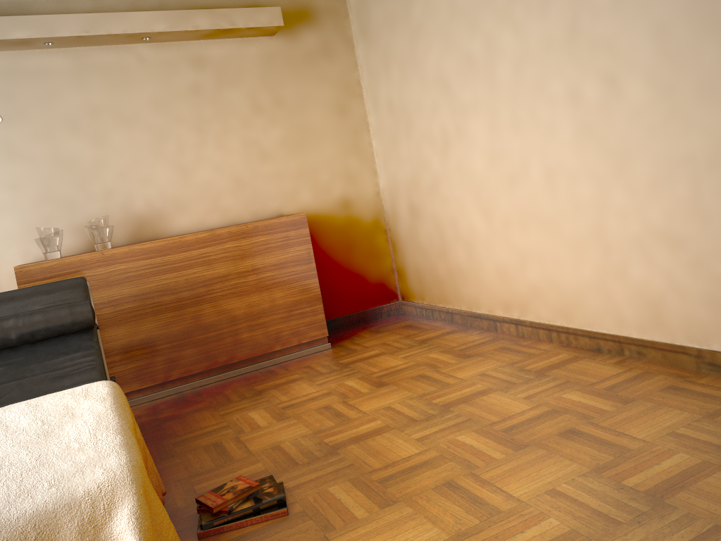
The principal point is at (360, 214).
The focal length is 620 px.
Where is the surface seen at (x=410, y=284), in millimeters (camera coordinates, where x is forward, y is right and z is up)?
(4570, 370, -512)

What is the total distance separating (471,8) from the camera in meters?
3.40

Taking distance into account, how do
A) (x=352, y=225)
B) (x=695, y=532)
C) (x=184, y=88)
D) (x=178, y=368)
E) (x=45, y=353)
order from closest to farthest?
(x=695, y=532)
(x=45, y=353)
(x=178, y=368)
(x=184, y=88)
(x=352, y=225)

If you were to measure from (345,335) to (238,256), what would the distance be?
102cm

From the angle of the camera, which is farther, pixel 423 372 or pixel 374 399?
pixel 423 372

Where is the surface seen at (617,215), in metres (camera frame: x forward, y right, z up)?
(2.76, 1.14, 0.00)

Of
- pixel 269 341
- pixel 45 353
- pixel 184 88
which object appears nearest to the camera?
pixel 45 353

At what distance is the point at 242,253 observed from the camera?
3.81 m

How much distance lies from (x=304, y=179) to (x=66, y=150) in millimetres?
1555

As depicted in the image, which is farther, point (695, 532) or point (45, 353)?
point (45, 353)

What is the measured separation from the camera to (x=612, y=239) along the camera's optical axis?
9.20 feet

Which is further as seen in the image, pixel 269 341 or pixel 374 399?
pixel 269 341

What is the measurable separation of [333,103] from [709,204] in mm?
2821

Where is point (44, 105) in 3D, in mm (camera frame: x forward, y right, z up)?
(3785, -1922, 664)

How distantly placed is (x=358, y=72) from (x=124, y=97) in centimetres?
169

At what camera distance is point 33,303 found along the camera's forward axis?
2799mm

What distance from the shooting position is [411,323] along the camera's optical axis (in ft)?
14.2

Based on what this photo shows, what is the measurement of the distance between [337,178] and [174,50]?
4.67 ft

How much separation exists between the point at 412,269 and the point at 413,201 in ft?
1.72

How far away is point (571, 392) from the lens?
2546 mm

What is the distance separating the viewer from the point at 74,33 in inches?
144

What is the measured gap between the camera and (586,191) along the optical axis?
9.51 ft

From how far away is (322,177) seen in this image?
4.53 metres
